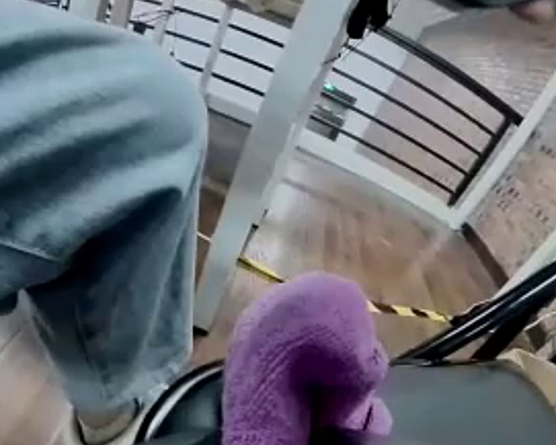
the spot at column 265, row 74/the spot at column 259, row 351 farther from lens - The spot at column 265, row 74.
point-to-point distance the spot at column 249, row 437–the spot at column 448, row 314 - 4 ft.
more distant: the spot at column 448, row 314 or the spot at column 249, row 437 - The spot at column 448, row 314.
